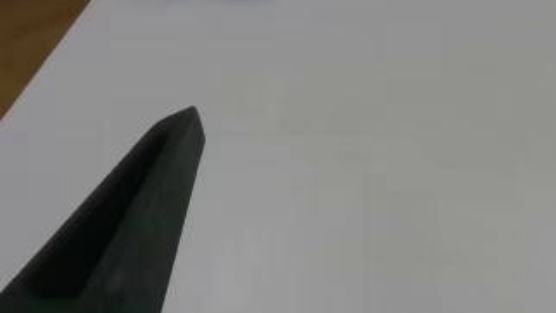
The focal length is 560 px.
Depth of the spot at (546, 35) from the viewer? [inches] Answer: about 14.8 inches
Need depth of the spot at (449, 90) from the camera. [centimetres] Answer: about 34.8 centimetres
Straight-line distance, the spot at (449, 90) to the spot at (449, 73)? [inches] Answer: about 0.7 inches
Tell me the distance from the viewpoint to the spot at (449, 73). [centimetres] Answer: about 36.0 centimetres
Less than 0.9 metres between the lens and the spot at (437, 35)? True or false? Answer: true
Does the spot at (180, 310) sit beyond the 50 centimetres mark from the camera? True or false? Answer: false
